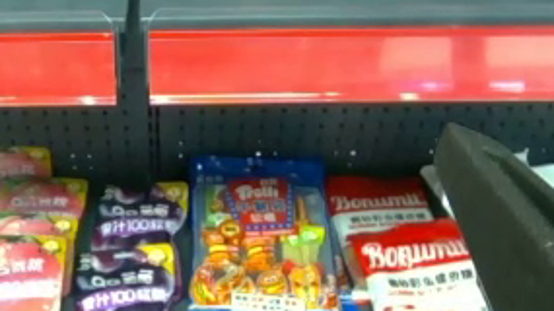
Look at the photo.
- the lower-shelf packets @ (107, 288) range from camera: 659 mm
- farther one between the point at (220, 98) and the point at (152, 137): the point at (152, 137)
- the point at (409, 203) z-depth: 793 mm
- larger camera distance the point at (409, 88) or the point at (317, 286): the point at (317, 286)
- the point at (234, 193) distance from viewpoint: 750 mm
